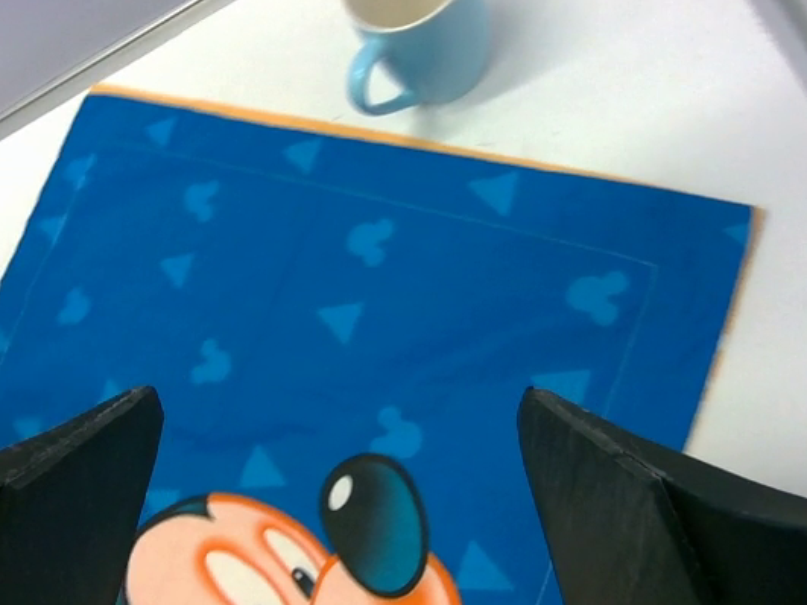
(1) If this image is rotated 90 degrees counterclockwise, would the ceramic mug end up below or above the gripper?
A. above B. below
Solution: A
(2) Turned upside down, would this picture show the ceramic mug on the gripper's right?
A. yes B. no
Solution: B
